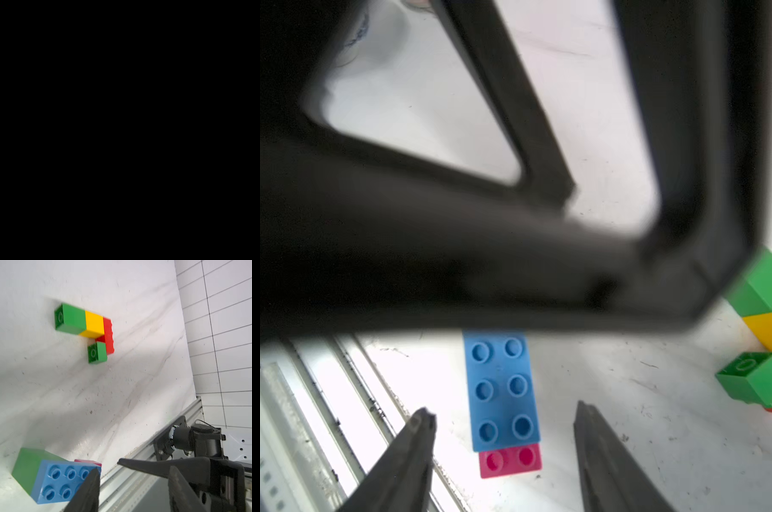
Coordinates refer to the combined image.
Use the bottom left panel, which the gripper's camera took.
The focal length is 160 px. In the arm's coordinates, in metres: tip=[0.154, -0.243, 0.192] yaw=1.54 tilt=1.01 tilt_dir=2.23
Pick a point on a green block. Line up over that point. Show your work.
Green block: at (29, 469)
Where the gripper would land: (20, 434)
Offset right in the image: about -0.003 m
Offset up in the image: about -0.030 m
Image right, in the arm's axes = (cos(yaw), sin(yaw)) = (cos(1.54), sin(1.54)) = (0.031, 1.000)
Image up, in the arm's axes = (-sin(yaw), cos(yaw)) = (-1.000, 0.031)
Move = offset right * image right + offset up * image up = -0.003 * (0.031, 1.000) + (-0.030) * (-1.000, 0.031) = (0.030, -0.004) m
Goal = tip + move = (0.154, -0.243) + (0.030, -0.004) = (0.184, -0.247) m
Length of the move = sqrt(0.030^2 + (-0.004)^2) = 0.030 m
Already lined up (within 0.02 m)? 0.030 >= 0.02, so no
